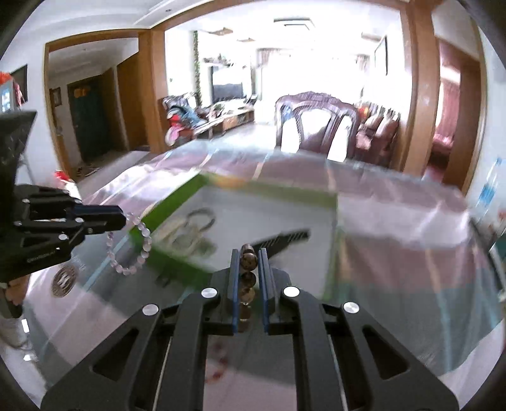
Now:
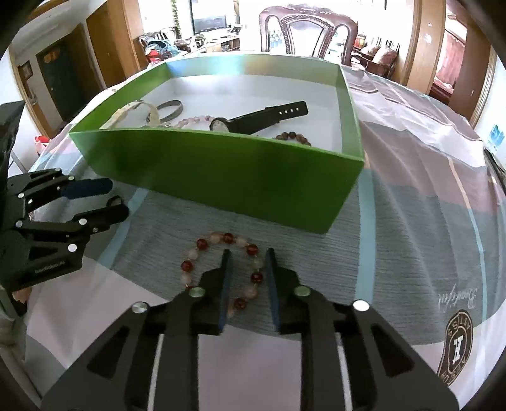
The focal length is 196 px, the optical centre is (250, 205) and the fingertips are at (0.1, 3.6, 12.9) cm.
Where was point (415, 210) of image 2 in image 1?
[381, 306]
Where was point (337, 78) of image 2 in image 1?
[333, 205]
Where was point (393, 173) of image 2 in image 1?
[369, 279]
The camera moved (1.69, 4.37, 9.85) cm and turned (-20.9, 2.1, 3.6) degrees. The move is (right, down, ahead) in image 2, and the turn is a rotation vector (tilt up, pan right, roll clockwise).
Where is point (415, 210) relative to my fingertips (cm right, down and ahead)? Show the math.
Same point in image 1: (381, 306)
Lens distortion: large, but it mostly cancels out here
Corrected for the turn = (381, 306) rotated by (20.9, -2.1, -3.6) degrees = (362, 219)
Parallax in x = 362 - 415 = -53 px
Pixels from centre = 362 - 250 = 112 px
Depth = (focal length · move right - pixels from centre · move ahead) / parallax = (196 · 1.69 - 112 · 9.85) / (-53) = (331.24 - 1103.2) / (-53) = -771.96 / (-53) = 14.6 cm
Right of the camera ≈ 16.9 cm
Down from the camera ≈ 0.5 cm
From the fingertips = (right, down, depth) - fingertips = (16.9, 0.5, 14.6) - (0.1, 3.6, 12.9) = (16.8, -3.1, 1.7) cm
Between the fingers? no
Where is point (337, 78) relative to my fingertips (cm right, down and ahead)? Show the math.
Same point in image 1: (333, 205)
Lens distortion: too large to triangulate
Depth by eye ≈ 19.0 cm
Right of the camera ≈ 11.0 cm
Down from the camera ≈ -16.2 cm
From the fingertips = (right, down, depth) - fingertips = (11.0, -16.2, 19.0) - (0.1, 3.6, 12.9) = (10.9, -19.8, 6.1) cm
Between the fingers? no
